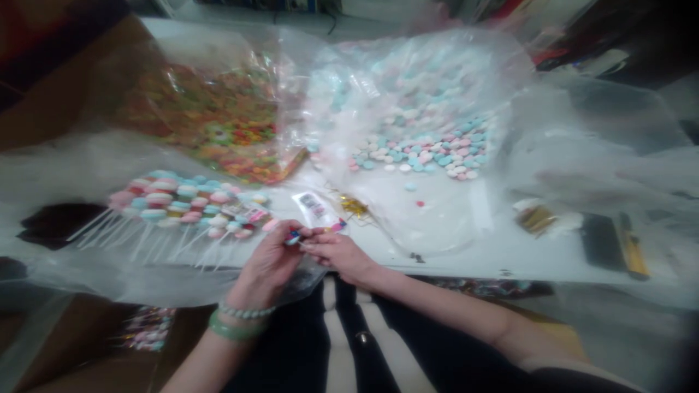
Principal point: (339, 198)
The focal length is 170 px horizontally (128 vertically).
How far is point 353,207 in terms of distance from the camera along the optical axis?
1.304ft

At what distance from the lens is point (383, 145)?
0.45 metres

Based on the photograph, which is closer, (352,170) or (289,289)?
(289,289)

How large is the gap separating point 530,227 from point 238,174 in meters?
0.70

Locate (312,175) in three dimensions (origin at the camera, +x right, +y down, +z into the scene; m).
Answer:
(-0.068, -0.075, 0.432)

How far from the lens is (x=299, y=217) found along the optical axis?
388mm

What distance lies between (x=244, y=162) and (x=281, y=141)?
10.5 centimetres

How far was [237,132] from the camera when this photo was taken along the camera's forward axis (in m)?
0.45

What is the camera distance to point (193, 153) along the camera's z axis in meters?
0.41

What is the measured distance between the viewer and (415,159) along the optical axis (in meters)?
0.47

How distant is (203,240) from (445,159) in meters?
0.63

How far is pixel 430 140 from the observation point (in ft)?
1.50

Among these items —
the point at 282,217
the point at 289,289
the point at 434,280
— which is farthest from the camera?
the point at 434,280

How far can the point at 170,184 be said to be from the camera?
285 mm

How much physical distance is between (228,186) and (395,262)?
42.8 centimetres

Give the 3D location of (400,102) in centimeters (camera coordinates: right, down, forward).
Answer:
(14.8, -30.8, 41.7)

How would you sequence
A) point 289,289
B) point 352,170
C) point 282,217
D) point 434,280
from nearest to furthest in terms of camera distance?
point 289,289, point 282,217, point 352,170, point 434,280

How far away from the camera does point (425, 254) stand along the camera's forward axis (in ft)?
1.21

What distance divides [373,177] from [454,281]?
54.2 cm

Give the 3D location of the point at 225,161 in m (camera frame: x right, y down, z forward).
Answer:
(-0.263, -0.115, 0.400)

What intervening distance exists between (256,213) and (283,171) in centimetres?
17.9

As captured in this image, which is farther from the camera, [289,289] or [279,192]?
[279,192]
